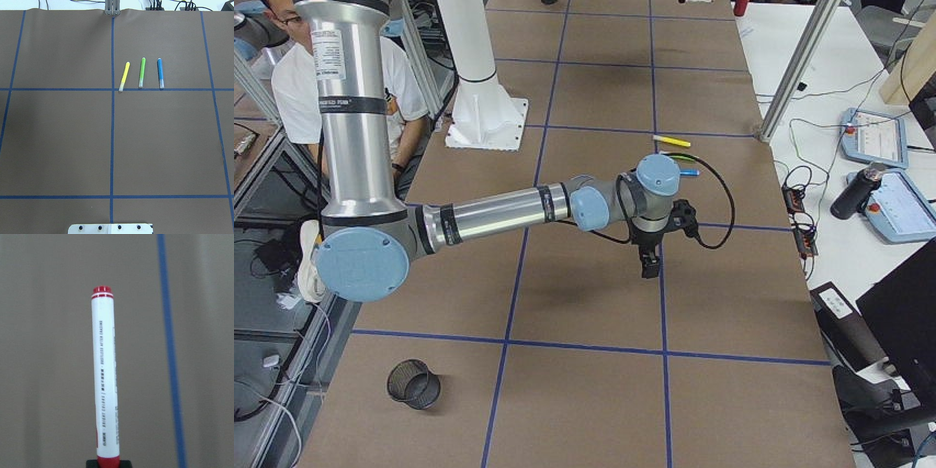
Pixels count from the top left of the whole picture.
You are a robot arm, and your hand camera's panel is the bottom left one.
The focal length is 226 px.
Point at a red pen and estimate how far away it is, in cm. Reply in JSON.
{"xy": [105, 375], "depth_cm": 13.8}
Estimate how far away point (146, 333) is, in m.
0.302
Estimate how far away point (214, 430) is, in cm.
27.4
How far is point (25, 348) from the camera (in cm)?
31.1
